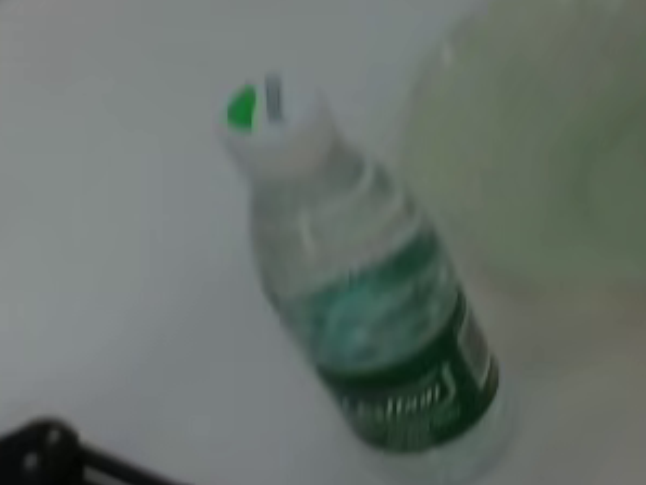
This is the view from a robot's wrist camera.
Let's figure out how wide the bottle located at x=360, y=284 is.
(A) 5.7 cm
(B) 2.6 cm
A
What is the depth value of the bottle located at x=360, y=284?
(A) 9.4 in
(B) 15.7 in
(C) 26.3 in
B
